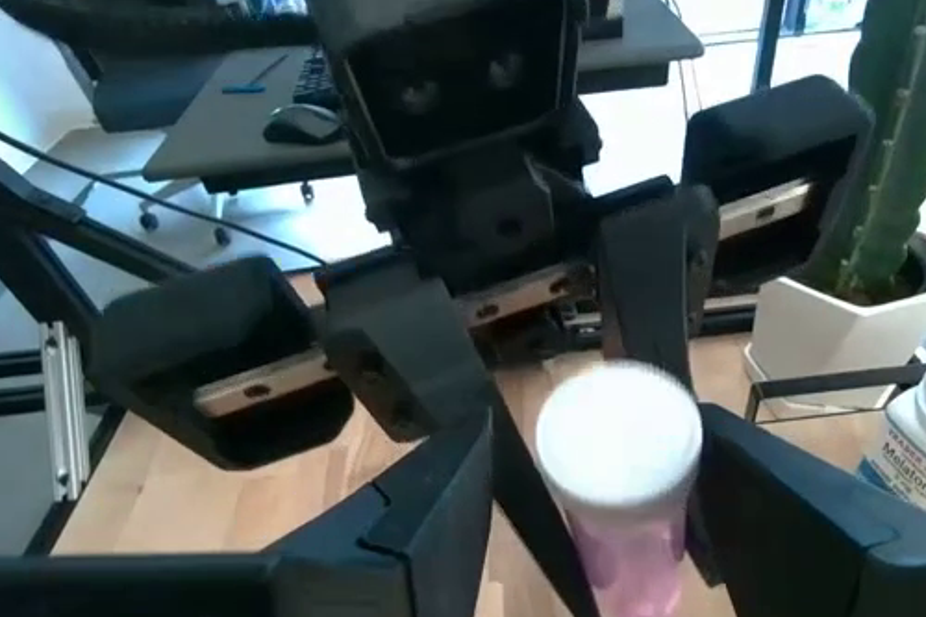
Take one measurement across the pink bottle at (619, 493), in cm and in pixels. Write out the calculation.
Actual size: about 2.3 cm
Endpoints: (547, 482), (686, 503)
Size in the image = sqrt((686 - 547)^2 + (503 - 482)^2) = 141 px
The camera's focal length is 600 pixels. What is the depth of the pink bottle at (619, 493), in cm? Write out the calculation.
Depth = focal length * actual size / size in the image = 600 * 2.3 / 141 = 9.8 cm
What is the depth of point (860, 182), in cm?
40.1
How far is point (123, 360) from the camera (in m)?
0.119
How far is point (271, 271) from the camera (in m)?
0.126
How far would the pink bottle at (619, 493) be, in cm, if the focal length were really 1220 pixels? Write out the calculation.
Depth = focal length * actual size / size in the image = 1220 * 2.3 / 141 = 19.9 cm
